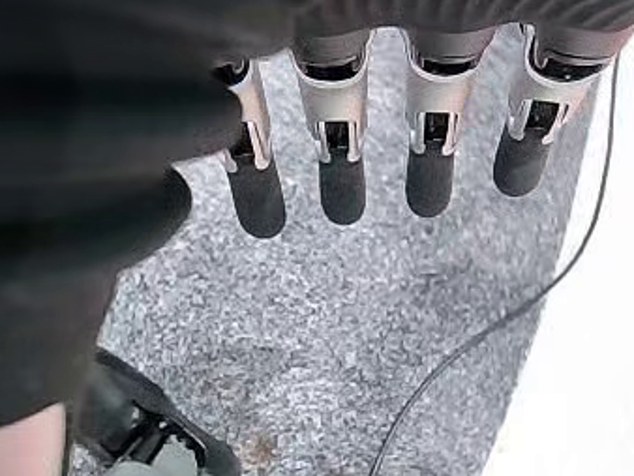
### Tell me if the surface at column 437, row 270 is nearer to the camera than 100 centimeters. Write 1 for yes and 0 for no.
1

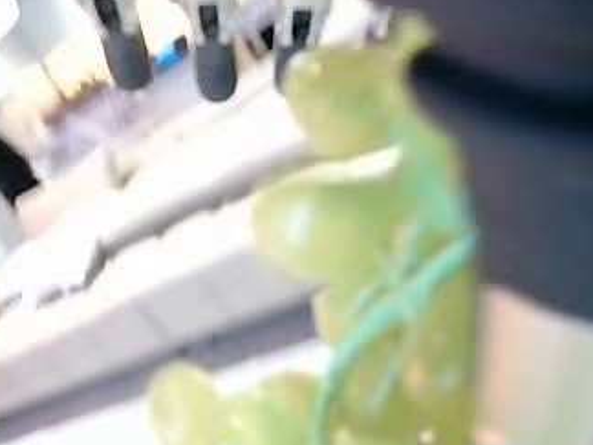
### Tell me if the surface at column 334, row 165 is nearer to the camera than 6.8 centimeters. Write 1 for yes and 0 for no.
0

